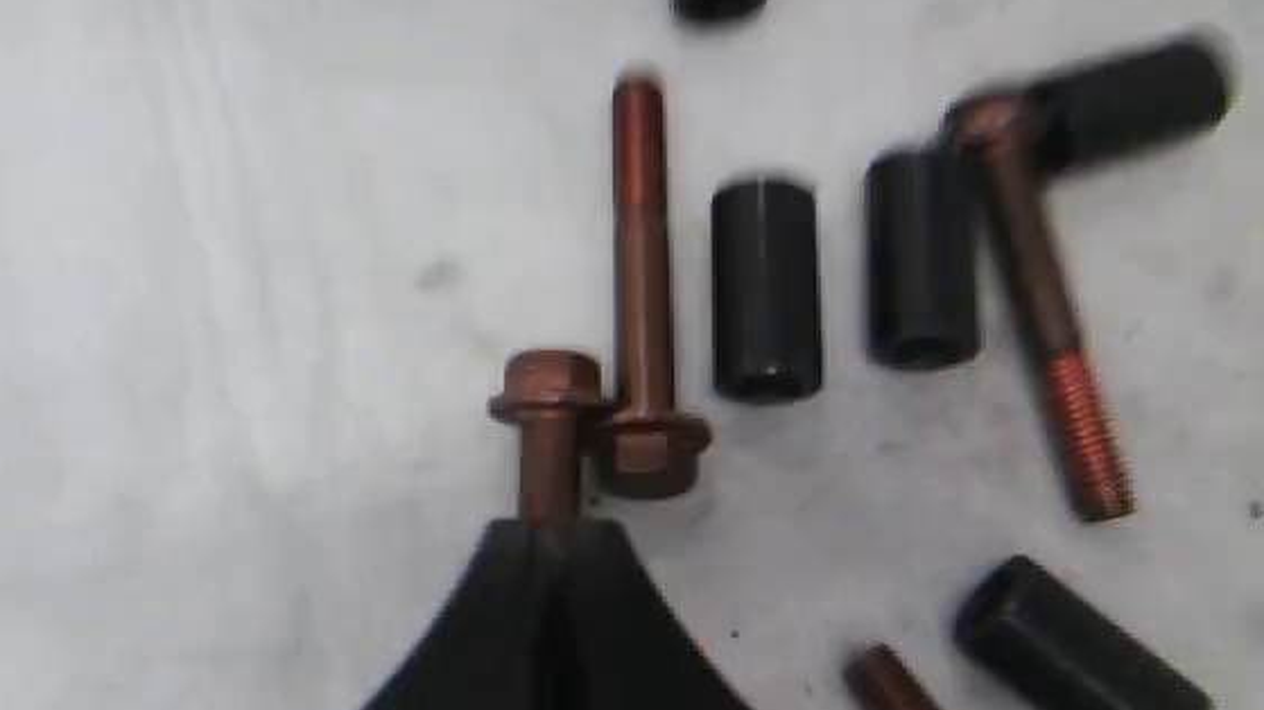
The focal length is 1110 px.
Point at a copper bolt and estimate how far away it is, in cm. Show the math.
Position in the image: (996, 127)
Endpoints: (984, 96), (1119, 515)
Apparent size = √((1119 − 984)² + (515 − 96)²) = 440 px
Actual size ≈ 6.7 cm
Distance = focal length × actual size / apparent size = 1110 × 6.7 / 440 = 16.9 cm
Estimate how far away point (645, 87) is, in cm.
17.9
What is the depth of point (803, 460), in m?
0.17
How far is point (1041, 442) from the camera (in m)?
0.17
